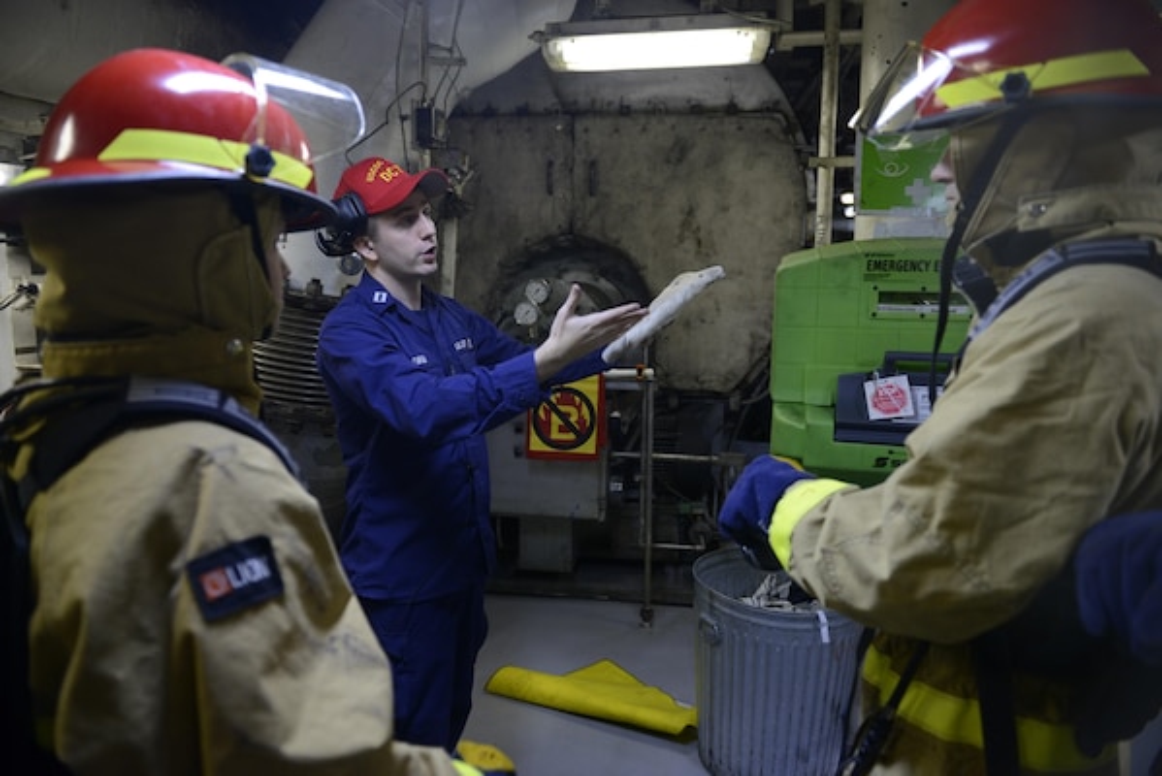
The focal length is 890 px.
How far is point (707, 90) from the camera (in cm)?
324.2
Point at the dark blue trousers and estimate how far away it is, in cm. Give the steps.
Pixel: (431, 662)
Opposite edges: (429, 600), (433, 745)
Span in pixels = sqrt((433 - 429)**2 + (745 - 600)**2) = 145 px
True span ~ 27.2 cm
Depth = focal length * true span / span in pixels = 890 * 27.2 / 145 = 167.0 cm
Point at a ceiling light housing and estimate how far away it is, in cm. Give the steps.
Pixel: (652, 43)
Opposite edges: (542, 47), (769, 39)
Span in pixels = sqrt((769 - 542)**2 + (47 - 39)**2) = 227 px
True span ~ 66.2 cm
Depth = focal length * true span / span in pixels = 890 * 66.2 / 227 = 259.6 cm
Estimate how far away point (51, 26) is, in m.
1.742
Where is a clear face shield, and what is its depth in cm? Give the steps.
Pixel: (926, 99)
Opposite edges: (850, 123), (1005, 76)
Span in pixels = sqrt((1005 - 850)**2 + (123 - 76)**2) = 162 px
True span ~ 19.9 cm
Depth = focal length * true span / span in pixels = 890 * 19.9 / 162 = 109.3 cm
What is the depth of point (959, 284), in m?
1.085
